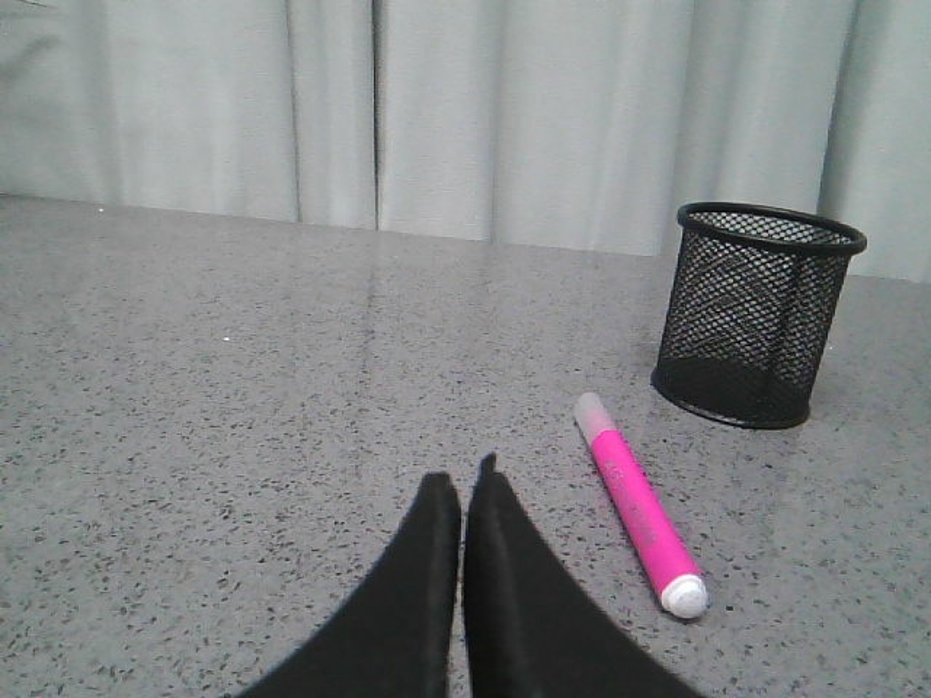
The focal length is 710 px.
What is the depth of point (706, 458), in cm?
32.7
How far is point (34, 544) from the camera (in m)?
0.239
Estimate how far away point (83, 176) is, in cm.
65.1
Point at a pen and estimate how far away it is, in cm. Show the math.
Location: (639, 503)
Opposite edges: (618, 516), (658, 497)
Apparent size = √((658 - 618)² + (516 - 497)²) = 44 px
Actual size ≈ 1.6 cm
Distance from the camera = focal length · actual size / apparent size = 710 · 1.6 / 44 = 25.8 cm
